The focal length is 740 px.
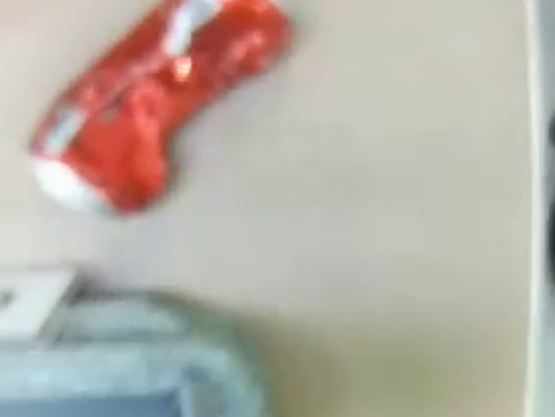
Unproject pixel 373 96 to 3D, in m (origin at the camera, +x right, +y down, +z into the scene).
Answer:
(0.045, -0.053, 0.347)

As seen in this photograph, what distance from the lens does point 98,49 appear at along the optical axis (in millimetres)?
348

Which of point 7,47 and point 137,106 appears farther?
point 7,47

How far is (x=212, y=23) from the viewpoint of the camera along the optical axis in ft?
0.98

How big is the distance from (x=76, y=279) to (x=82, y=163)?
0.210 feet

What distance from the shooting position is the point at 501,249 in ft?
1.14

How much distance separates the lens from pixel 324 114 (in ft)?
1.14

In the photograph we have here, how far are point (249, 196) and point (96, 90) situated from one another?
0.09 m

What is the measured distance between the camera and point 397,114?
347 mm

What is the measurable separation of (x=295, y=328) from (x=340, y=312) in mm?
22

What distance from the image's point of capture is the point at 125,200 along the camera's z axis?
30.9cm

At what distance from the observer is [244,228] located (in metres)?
0.35

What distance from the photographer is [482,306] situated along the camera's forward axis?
346 mm

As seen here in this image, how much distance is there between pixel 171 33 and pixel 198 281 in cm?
11.7

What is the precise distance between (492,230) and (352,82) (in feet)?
0.32

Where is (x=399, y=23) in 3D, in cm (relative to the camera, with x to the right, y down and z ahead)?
(5.8, -9.0, 34.7)

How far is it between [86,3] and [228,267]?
0.15m

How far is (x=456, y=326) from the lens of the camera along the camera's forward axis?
1.135 ft

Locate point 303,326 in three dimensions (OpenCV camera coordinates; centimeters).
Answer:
(1.2, 5.5, 34.6)
